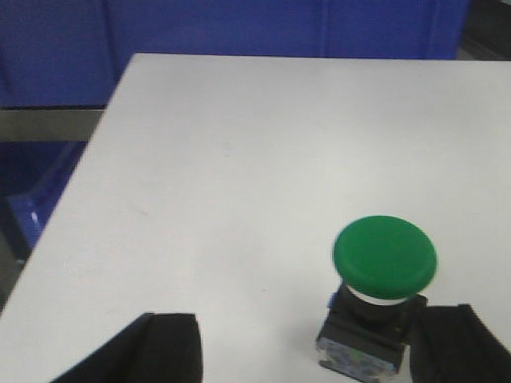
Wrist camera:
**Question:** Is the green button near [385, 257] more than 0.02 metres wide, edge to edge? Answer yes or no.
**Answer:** yes

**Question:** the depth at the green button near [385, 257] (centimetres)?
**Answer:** Estimated at 17.4 centimetres.

